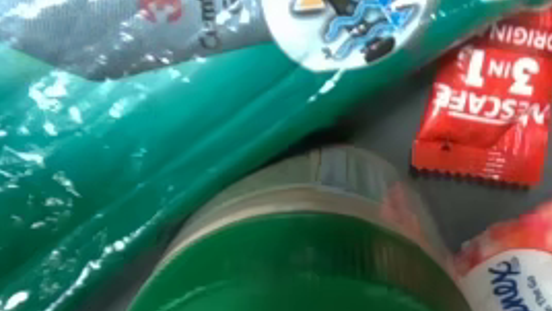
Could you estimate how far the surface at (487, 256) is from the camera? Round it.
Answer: Approx. 15 cm
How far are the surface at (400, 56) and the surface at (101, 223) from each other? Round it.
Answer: Approx. 7 cm
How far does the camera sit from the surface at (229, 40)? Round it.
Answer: Approx. 13 cm
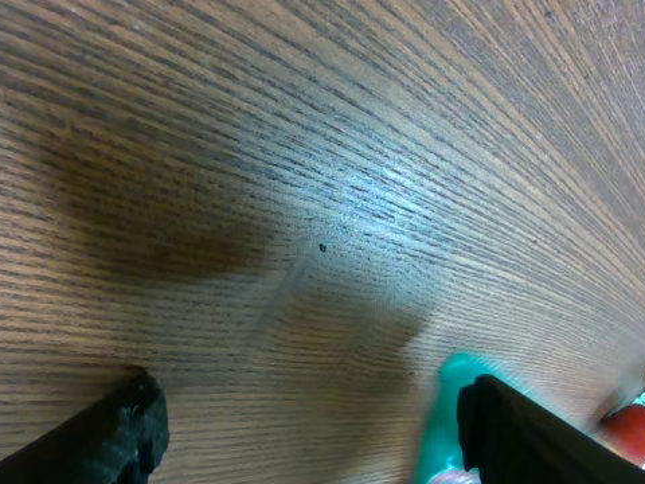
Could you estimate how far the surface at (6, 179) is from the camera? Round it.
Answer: Approx. 6 cm
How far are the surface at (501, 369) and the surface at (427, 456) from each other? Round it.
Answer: Approx. 5 cm
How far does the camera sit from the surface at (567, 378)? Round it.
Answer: Approx. 27 cm
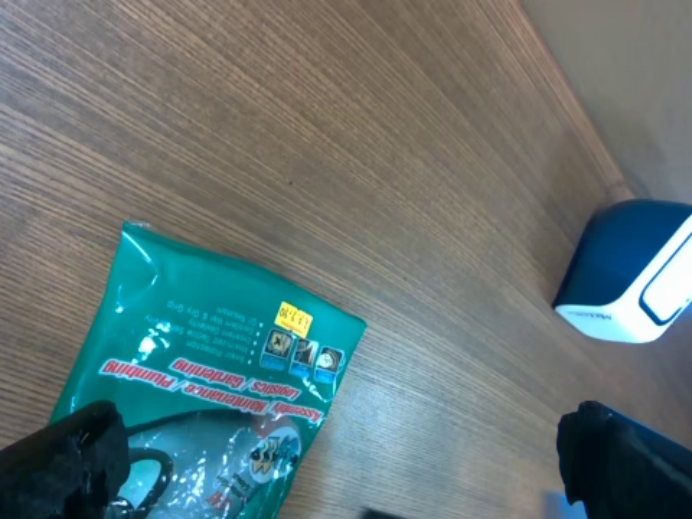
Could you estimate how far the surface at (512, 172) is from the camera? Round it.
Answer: Approx. 35 cm
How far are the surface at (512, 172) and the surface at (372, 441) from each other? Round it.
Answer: Approx. 22 cm
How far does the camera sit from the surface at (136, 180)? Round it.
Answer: Approx. 21 cm
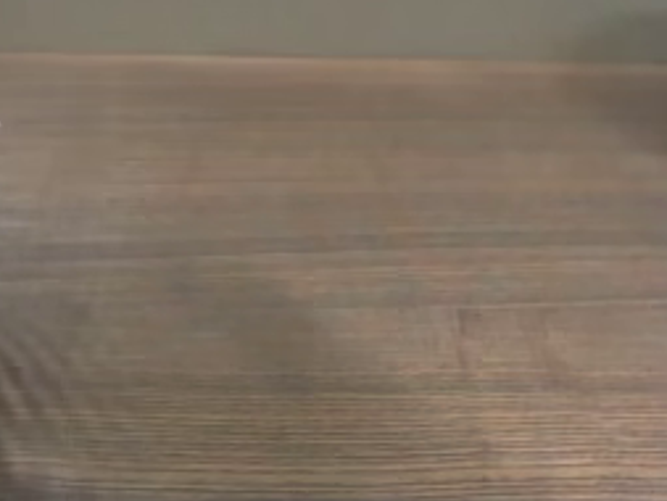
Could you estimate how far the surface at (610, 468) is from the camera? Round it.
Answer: Approx. 32 cm
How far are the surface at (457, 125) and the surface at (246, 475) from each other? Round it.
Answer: Approx. 30 cm
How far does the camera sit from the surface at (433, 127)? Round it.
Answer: Approx. 53 cm
